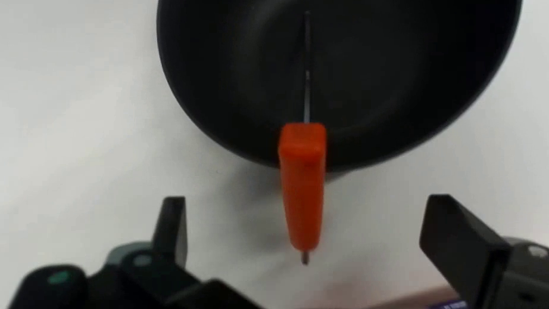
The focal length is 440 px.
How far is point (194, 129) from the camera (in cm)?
31.3
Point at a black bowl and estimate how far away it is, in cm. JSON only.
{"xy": [411, 42], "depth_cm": 28.1}
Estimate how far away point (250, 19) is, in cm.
30.5
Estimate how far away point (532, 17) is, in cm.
27.8
